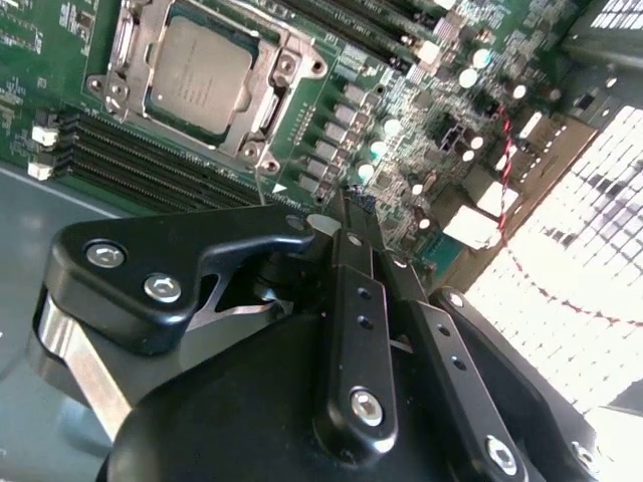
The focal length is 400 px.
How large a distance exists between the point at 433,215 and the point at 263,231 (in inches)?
5.66

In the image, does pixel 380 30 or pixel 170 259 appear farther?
pixel 380 30

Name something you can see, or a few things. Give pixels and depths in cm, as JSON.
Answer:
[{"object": "cpu cover", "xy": [271, 95], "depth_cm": 19.0}]

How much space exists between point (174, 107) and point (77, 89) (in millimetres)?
52

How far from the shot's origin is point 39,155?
197 millimetres

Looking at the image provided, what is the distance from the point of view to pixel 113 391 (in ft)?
0.210

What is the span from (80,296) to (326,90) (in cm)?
15.7

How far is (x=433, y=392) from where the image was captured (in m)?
0.077

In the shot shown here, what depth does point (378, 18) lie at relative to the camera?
17.6 cm

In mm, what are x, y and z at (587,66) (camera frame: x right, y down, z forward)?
(122, -79, 180)

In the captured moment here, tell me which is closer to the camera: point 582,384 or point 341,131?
point 582,384

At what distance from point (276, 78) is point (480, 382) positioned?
0.160 meters

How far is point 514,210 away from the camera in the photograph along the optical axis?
0.193m

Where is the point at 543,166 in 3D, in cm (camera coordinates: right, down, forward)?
(10.6, -3.5, 18.8)

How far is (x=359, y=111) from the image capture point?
0.197 meters

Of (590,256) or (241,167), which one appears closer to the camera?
(590,256)

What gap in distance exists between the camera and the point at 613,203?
14.8cm

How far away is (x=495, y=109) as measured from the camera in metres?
0.180
